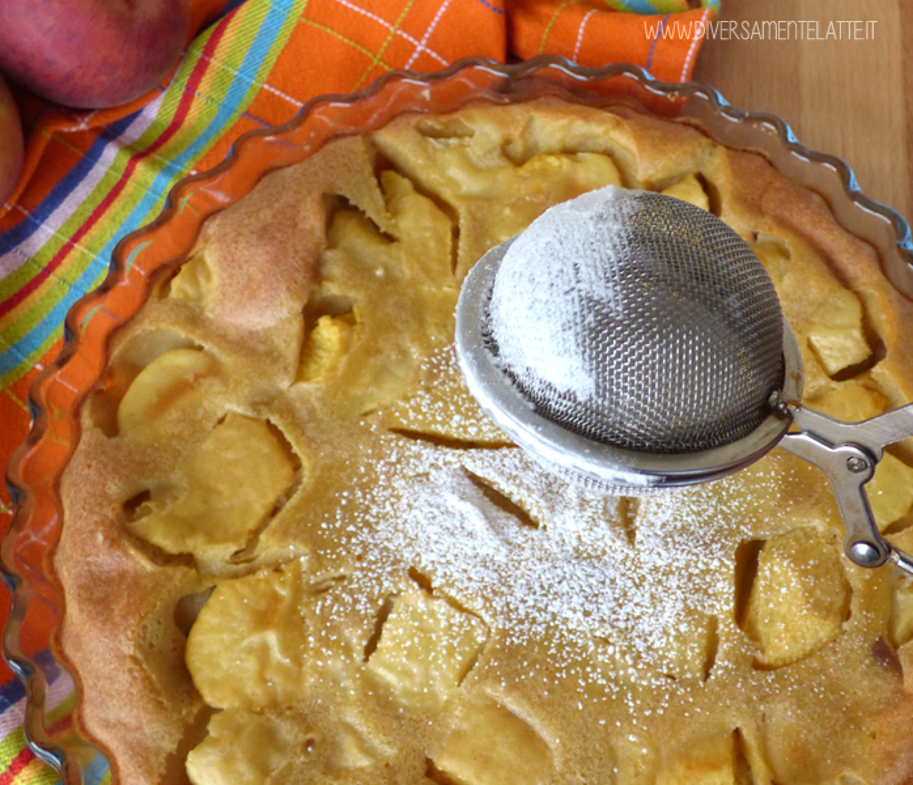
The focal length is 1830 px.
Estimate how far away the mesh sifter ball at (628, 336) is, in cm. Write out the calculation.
Opposite edges: (456, 348), (799, 351)
Real size ≈ 7.3 cm
Apparent size = √((799 - 456)² + (351 - 348)²) = 343 px
Distance from the camera = focal length · real size / apparent size = 1830 · 7.3 / 343 = 38.9 cm
